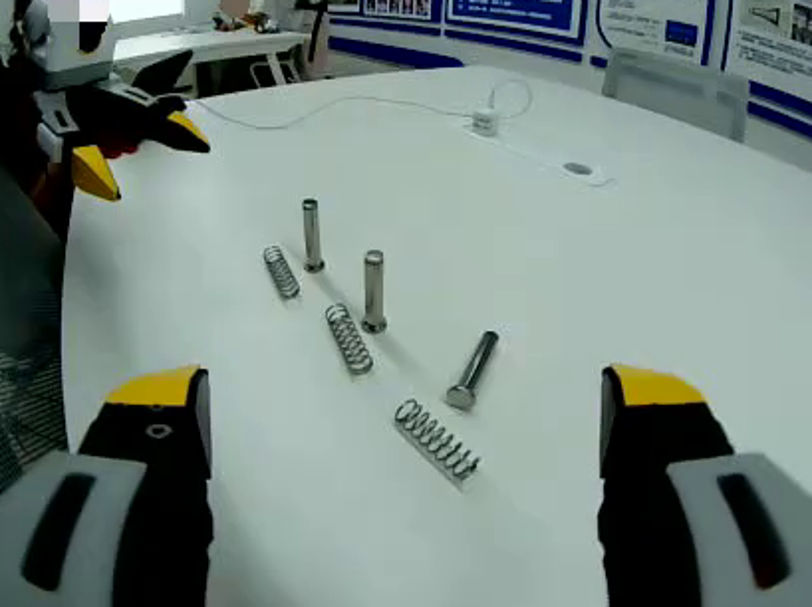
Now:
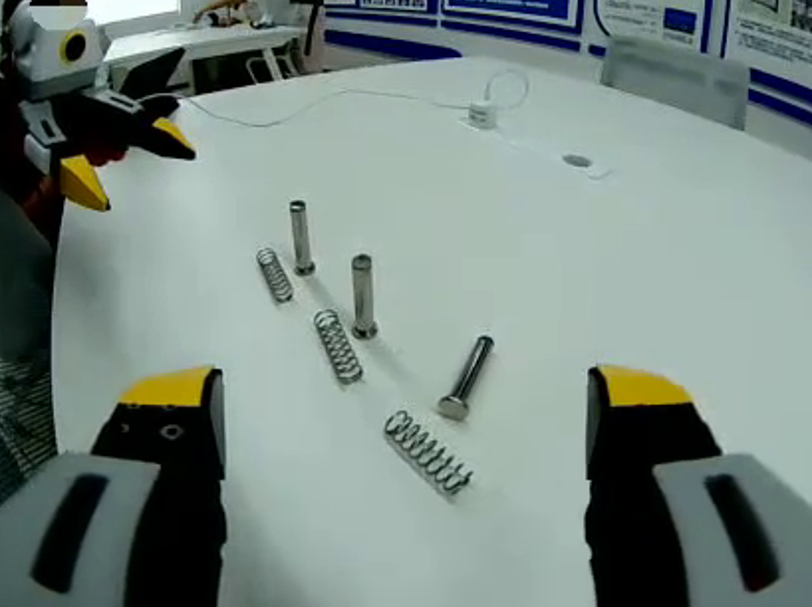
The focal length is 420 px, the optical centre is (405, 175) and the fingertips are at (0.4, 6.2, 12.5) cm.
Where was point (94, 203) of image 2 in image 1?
[105, 193]
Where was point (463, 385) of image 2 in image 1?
[470, 377]
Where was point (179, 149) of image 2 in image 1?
[194, 143]
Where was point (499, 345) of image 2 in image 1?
[503, 340]
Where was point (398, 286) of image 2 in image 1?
[405, 283]
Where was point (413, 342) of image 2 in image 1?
[421, 337]
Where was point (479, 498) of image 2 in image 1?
[485, 486]
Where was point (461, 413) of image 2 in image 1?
[468, 403]
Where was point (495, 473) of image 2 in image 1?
[500, 461]
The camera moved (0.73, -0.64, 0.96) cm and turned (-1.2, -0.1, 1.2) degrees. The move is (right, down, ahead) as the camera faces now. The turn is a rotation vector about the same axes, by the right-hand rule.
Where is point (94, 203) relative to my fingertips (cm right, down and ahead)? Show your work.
Same point in image 1: (105, 193)
Lens distortion: too large to triangulate
Estimated depth ≈ 20.7 cm
Right of the camera ≈ -19.2 cm
Down from the camera ≈ 1.7 cm
From the fingertips = (right, down, depth) - fingertips = (-19.2, 1.7, 20.7) - (0.4, 6.2, 12.5) = (-19.6, -4.5, 8.2) cm
Between the fingers? no
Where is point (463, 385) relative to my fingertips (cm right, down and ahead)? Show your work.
Same point in image 1: (470, 377)
Lens distortion: too large to triangulate
Estimated depth ≈ 20.5 cm
Right of the camera ≈ 3.1 cm
Down from the camera ≈ 11.4 cm
From the fingertips = (right, down, depth) - fingertips = (3.1, 11.4, 20.5) - (0.4, 6.2, 12.5) = (2.7, 5.2, 8.0) cm
Between the fingers? no
